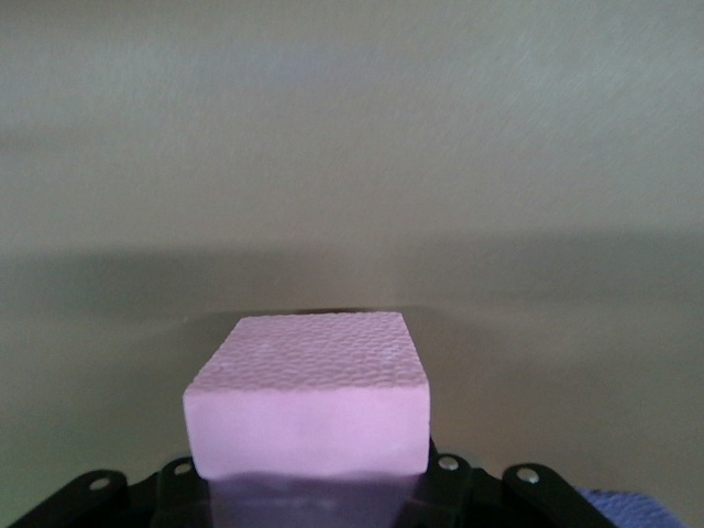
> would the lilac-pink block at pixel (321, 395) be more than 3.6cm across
yes
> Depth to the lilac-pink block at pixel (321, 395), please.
Close to 9.9cm.
